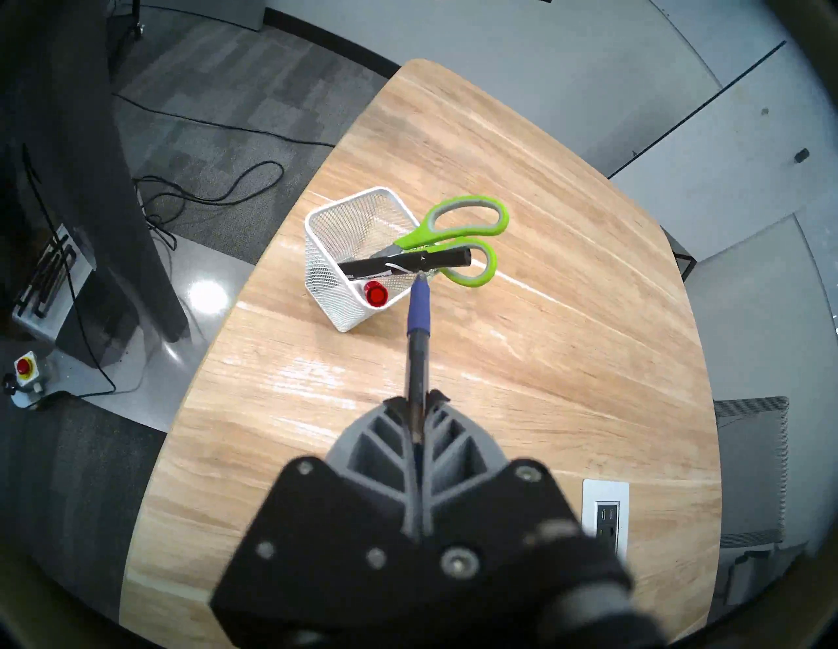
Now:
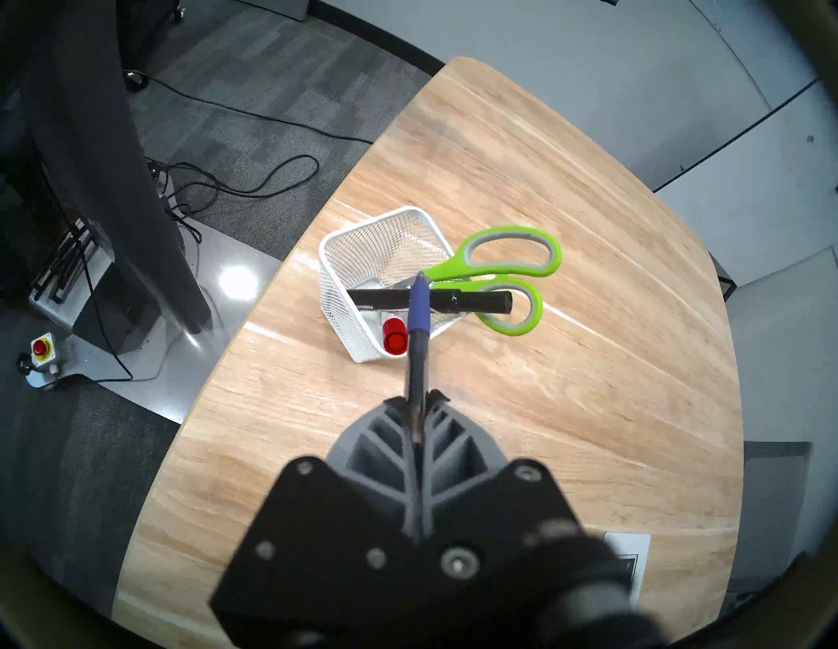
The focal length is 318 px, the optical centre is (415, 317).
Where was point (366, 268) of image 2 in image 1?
[343, 247]
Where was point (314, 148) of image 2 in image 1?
[278, 153]
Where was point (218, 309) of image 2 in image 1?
[194, 316]
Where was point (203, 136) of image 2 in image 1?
[168, 149]
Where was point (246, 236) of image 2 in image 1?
[217, 243]
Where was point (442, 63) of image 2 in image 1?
[398, 66]
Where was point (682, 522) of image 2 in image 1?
[659, 472]
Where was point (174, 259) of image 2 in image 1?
[152, 264]
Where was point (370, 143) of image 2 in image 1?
[332, 146]
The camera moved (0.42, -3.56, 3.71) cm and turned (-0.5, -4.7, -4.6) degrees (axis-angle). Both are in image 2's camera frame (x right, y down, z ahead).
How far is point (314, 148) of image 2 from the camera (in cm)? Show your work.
In image 1: (278, 153)
Lens distortion: too large to triangulate
Depth ≈ 126.7 cm
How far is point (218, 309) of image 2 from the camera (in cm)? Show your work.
In image 1: (194, 316)
Lens distortion: too large to triangulate
Depth ≈ 87.8 cm
